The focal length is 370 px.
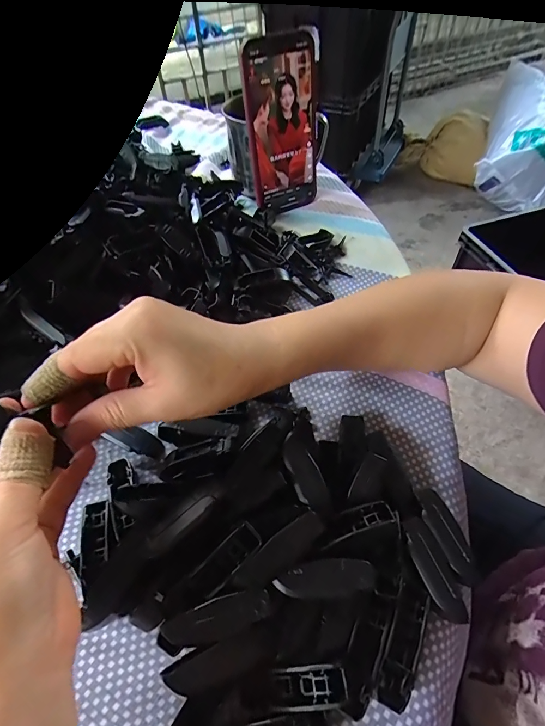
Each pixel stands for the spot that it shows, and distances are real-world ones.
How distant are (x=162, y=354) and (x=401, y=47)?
2.554 metres

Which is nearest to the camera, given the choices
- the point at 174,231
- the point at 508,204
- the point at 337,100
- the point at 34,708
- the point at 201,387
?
the point at 34,708

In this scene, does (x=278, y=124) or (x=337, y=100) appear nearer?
(x=278, y=124)

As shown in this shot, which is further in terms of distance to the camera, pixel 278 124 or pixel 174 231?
pixel 278 124

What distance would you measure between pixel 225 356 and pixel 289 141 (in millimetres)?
328

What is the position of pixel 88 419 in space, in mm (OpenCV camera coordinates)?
(-94, 29, 191)

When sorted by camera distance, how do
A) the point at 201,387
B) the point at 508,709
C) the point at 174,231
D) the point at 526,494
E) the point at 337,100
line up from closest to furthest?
the point at 201,387 < the point at 508,709 < the point at 174,231 < the point at 526,494 < the point at 337,100

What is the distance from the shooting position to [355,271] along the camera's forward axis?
384mm

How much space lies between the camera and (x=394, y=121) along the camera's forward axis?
220.5 cm

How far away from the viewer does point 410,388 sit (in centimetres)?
29.6

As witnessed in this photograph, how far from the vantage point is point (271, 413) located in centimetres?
28.9

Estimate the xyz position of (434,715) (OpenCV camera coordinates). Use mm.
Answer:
(83, 180, 190)

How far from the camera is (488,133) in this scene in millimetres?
1887

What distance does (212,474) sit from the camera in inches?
9.30

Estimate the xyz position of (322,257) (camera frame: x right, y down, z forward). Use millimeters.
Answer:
(52, -108, 382)

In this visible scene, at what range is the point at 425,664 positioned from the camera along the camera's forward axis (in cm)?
19.9

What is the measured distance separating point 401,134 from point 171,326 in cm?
238.3

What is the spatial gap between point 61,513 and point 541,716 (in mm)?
292

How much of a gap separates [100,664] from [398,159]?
2.422 metres

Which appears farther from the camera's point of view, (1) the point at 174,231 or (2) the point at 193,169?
(2) the point at 193,169

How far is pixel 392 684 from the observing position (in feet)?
0.611

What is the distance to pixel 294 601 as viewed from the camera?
19.2 cm

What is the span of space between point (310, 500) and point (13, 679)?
0.484 feet
